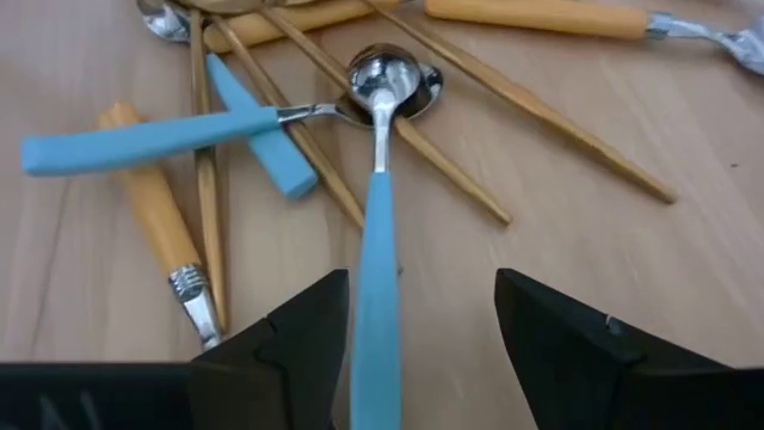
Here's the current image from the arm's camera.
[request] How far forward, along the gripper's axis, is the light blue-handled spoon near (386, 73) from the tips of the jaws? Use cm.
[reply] 7.4 centimeters
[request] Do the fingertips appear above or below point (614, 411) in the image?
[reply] above
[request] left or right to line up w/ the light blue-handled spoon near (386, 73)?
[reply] left
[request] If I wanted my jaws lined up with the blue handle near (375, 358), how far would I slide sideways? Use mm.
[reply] 13 millimeters to the left
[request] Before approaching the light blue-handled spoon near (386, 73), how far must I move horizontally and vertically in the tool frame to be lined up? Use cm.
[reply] 1.0 centimeters to the left, then 5.5 centimeters up
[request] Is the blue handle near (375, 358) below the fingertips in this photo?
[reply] yes
